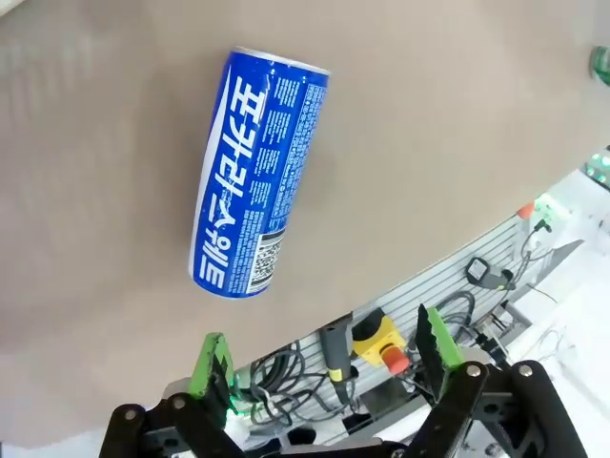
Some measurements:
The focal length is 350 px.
| the blue can @ [258, 172] grip opening (mm) | 51 |
| the blue can @ [258, 172] depth from viewpoint (mm) | 159 |
